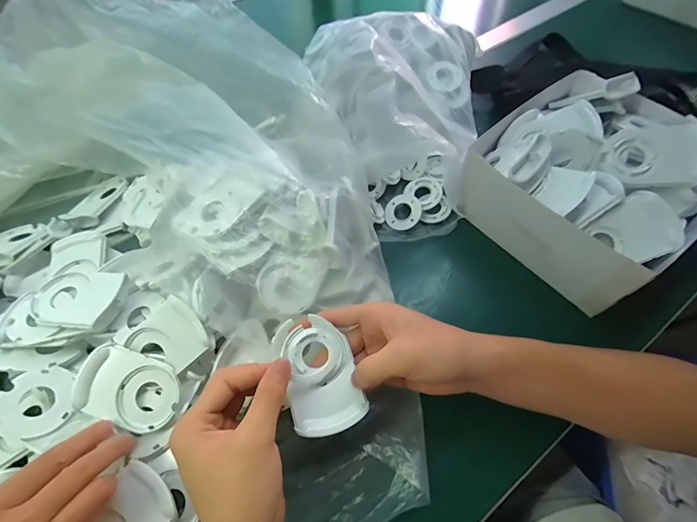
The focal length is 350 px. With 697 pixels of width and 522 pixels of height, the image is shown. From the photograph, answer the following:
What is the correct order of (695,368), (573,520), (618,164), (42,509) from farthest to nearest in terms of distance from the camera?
(573,520)
(618,164)
(695,368)
(42,509)

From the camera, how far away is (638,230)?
1.058 ft

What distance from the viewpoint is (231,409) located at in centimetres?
27.6

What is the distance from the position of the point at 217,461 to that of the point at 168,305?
0.467ft

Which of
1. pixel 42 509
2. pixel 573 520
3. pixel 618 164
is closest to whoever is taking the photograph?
pixel 42 509

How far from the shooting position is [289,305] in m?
0.32

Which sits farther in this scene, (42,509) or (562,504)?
(562,504)

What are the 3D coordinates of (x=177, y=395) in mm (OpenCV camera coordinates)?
(-143, 113, 296)

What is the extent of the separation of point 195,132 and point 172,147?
0.03 meters

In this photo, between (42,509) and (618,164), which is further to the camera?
(618,164)

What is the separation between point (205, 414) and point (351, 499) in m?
0.14

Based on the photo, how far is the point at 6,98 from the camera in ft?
1.44

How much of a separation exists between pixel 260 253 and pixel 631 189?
354 mm

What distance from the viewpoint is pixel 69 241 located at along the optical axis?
15.75 inches

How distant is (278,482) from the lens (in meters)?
0.23

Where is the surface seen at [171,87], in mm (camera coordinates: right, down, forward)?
(-200, -196, 400)

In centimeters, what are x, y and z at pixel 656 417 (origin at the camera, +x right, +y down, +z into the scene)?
(23.5, 11.9, 27.0)

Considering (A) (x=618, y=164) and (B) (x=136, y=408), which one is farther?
(A) (x=618, y=164)

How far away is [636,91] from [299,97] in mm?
366

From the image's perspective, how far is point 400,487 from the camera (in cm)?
29.0

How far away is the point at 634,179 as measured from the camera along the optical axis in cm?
33.4

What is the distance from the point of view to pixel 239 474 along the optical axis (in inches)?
8.31

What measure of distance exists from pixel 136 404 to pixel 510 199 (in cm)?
38.8
